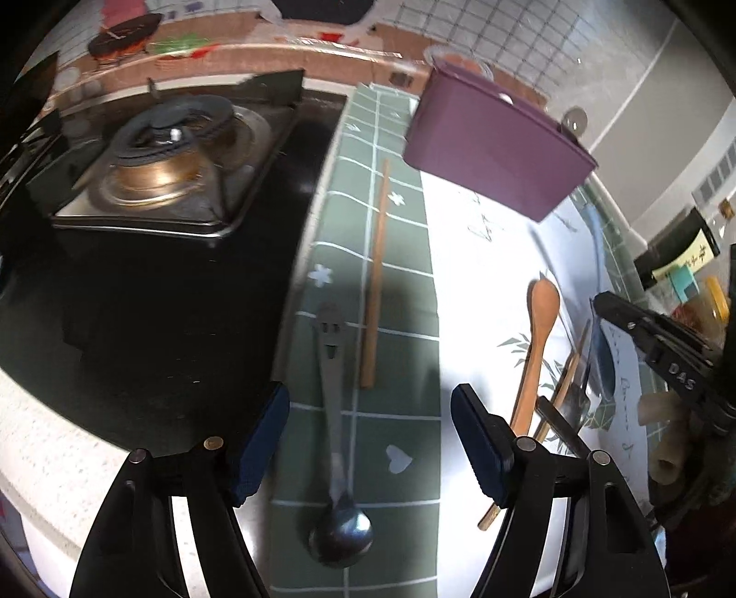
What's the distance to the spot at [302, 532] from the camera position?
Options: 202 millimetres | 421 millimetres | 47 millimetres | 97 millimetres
97 millimetres
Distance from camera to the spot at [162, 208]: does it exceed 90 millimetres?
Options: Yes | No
Yes
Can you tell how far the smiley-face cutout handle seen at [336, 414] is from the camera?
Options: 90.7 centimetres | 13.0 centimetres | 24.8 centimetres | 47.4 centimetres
13.0 centimetres
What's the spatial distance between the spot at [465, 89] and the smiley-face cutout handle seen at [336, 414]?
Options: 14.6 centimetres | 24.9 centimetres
24.9 centimetres
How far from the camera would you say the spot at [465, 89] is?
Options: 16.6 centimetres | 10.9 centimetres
16.6 centimetres
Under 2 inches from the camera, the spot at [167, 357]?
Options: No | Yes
No
